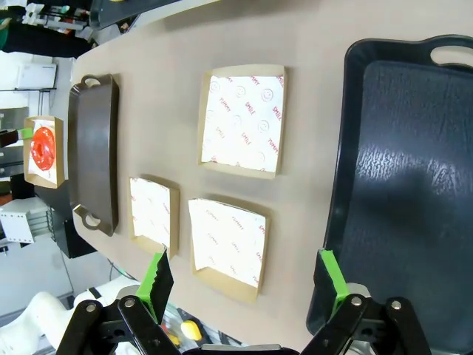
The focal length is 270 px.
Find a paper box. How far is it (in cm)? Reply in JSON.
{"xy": [242, 109], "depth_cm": 37.7}
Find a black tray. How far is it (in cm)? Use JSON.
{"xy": [400, 233], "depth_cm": 27.2}
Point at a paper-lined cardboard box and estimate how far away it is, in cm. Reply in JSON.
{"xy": [229, 243], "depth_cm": 42.3}
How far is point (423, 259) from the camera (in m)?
0.26
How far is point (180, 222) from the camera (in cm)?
48.3
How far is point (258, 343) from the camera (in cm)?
42.0
